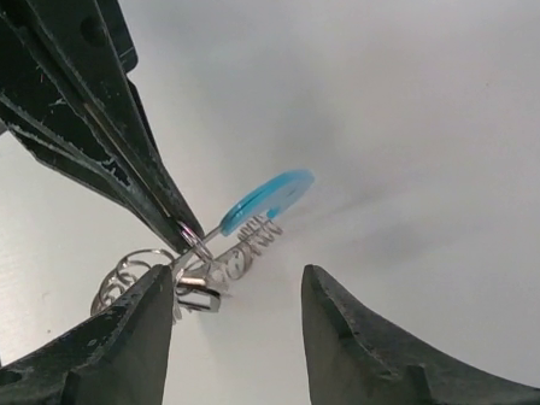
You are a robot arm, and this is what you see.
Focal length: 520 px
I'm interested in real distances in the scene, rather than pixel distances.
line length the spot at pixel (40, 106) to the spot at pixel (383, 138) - 29.5 centimetres
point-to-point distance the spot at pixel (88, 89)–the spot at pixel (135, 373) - 10.0 centimetres
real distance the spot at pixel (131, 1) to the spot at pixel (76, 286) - 22.5 centimetres
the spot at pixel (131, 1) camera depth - 40.7 centimetres
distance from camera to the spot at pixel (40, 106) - 15.4 centimetres
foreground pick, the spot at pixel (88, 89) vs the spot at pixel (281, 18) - the spot at pixel (88, 89)
